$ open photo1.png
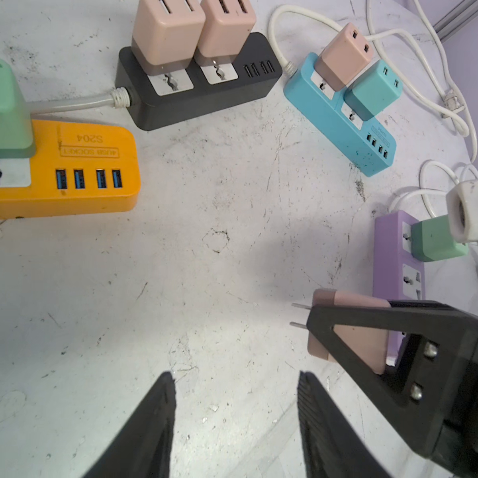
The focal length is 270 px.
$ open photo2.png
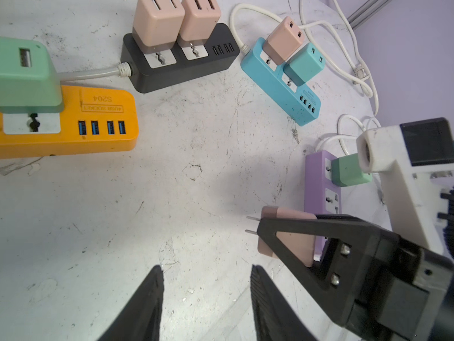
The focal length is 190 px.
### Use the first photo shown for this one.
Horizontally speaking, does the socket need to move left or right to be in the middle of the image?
left

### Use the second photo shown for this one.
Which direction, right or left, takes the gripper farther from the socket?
left

